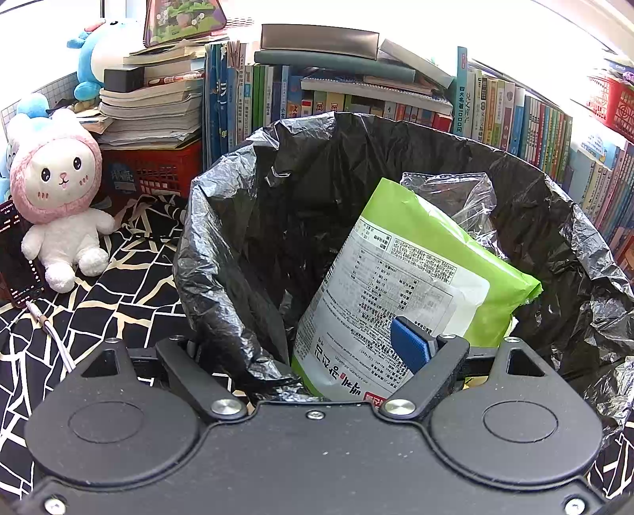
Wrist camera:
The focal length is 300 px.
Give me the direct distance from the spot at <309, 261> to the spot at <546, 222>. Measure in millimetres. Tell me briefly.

distance from the spot at <309, 261> to the spot at <546, 222> is roughly 226 mm

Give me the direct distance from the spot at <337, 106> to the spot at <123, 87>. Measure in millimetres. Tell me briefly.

distance from the spot at <337, 106> to the spot at <123, 87> is roughly 331 mm

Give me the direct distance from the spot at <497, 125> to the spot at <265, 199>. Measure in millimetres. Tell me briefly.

distance from the spot at <497, 125> to the spot at <265, 199> is roughly 372 mm

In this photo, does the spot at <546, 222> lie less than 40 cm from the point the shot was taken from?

Yes.

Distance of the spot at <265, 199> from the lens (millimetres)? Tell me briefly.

Looking through the camera, the spot at <265, 199> is about 195 mm away.

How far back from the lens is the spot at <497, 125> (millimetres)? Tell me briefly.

In this image, the depth of the spot at <497, 125> is roughly 346 mm.

